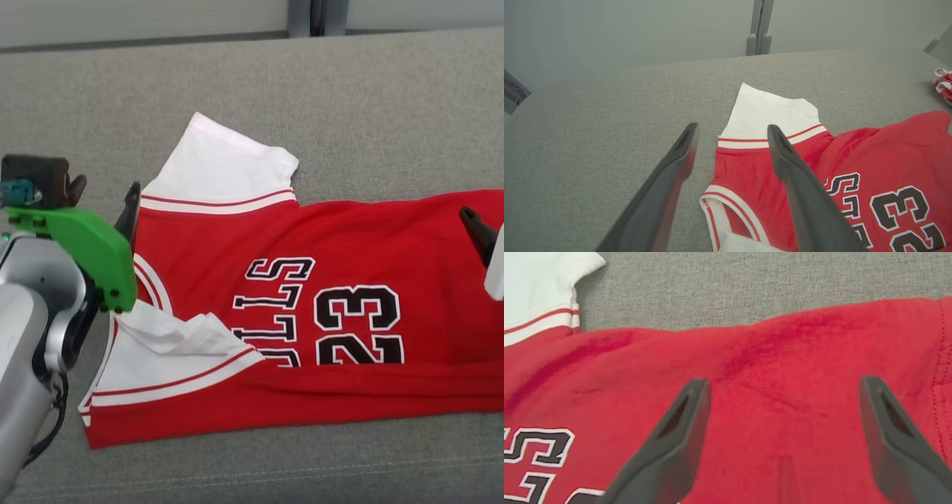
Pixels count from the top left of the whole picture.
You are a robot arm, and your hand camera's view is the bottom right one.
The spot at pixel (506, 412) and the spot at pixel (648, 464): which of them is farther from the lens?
the spot at pixel (506, 412)
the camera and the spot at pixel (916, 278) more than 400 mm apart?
nope
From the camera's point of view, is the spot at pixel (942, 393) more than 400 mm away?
nope
